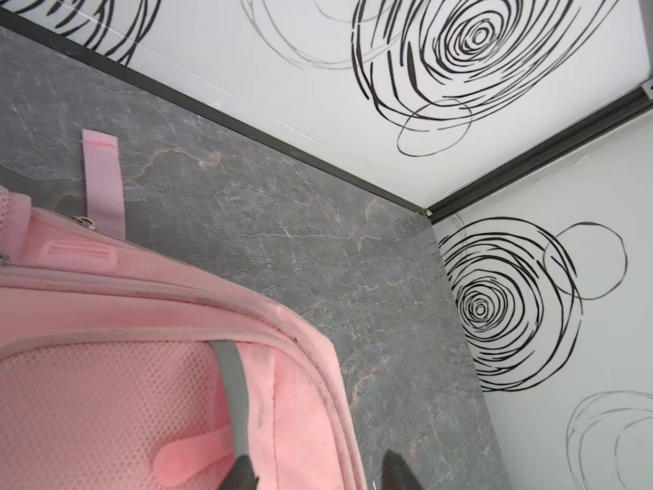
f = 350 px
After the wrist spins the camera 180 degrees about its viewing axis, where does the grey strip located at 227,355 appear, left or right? right
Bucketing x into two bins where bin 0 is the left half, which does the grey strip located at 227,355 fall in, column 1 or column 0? column 0
